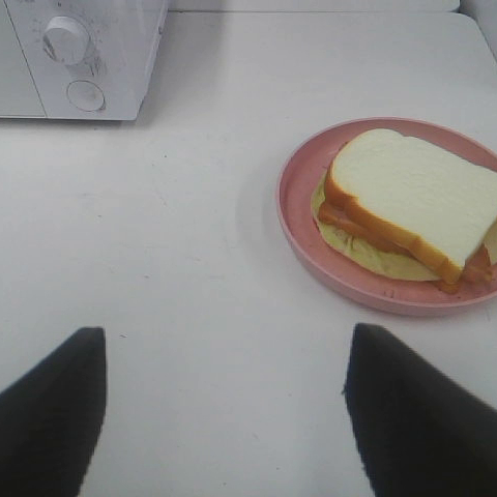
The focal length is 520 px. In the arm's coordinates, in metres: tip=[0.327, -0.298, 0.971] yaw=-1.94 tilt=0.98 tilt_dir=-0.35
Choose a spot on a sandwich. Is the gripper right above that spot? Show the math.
Sandwich: at (415, 202)
Spot straight below the gripper: below the image
Gap right in the image ≈ 0.143 m
Gap up in the image ≈ 0.197 m
Image right, in the arm's axes = (cos(yaw), sin(yaw)) = (cos(-1.94), sin(-1.94)) = (-0.361, -0.933)
Image up, in the arm's axes = (-sin(yaw), cos(yaw)) = (0.933, -0.361)
Move = gap right * image right + gap up * image up = 0.143 * (-0.361, -0.933) + 0.197 * (0.933, -0.361) = (0.132, -0.205) m
Target = tip + move = (0.327, -0.298) + (0.132, -0.205) = (0.459, -0.503) m
Length of the move = sqrt(0.132^2 + (-0.205)^2) = 0.244 m
Lined up (within 0.02 m)? 0.244 >= 0.02, so no
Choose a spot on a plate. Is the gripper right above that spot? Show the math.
Plate: at (301, 222)
Spot straight below the gripper: below the image
Gap right in the image ≈ 0.063 m
Gap up in the image ≈ 0.213 m
Image right, in the arm's axes = (cos(yaw), sin(yaw)) = (cos(-1.94), sin(-1.94)) = (-0.361, -0.933)
Image up, in the arm's axes = (-sin(yaw), cos(yaw)) = (0.933, -0.361)
Move = gap right * image right + gap up * image up = 0.063 * (-0.361, -0.933) + 0.213 * (0.933, -0.361) = (0.176, -0.136) m
Target = tip + move = (0.327, -0.298) + (0.176, -0.136) = (0.503, -0.434) m
Length of the move = sqrt(0.176^2 + (-0.136)^2) = 0.222 m
Lined up (within 0.02 m)? 0.222 >= 0.02, so no
